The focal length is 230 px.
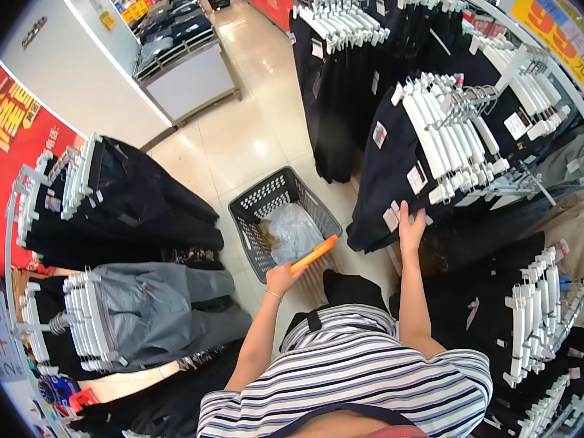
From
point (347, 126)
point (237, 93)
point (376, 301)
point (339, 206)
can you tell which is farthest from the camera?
point (237, 93)

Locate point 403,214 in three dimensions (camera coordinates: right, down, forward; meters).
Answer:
(0.254, -0.009, 0.471)

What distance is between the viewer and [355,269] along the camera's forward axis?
1.408m

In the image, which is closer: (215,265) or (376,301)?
(376,301)

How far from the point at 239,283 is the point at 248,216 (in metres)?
0.544

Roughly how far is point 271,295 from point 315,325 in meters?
0.150

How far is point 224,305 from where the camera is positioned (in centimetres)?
140.1

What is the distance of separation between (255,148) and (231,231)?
0.974m

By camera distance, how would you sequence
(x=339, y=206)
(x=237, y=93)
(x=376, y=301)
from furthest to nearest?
(x=237, y=93) → (x=339, y=206) → (x=376, y=301)

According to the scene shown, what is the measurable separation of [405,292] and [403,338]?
4.12 inches

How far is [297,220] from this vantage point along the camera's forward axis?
1.422m

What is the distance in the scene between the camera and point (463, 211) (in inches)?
39.05

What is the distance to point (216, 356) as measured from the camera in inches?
40.75

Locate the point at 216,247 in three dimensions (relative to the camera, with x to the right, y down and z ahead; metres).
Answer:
(-0.531, 0.194, 1.502)

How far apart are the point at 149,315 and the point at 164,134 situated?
2.104 meters

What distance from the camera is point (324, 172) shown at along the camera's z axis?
153.7 cm

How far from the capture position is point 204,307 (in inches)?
46.82

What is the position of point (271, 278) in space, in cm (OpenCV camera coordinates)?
(-6.0, 16.6, 61.5)

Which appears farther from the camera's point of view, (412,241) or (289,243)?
(289,243)

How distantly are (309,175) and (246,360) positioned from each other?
1.426 metres

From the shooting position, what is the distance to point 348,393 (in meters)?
0.191

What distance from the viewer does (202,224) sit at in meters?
1.398

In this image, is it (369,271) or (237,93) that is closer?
(369,271)
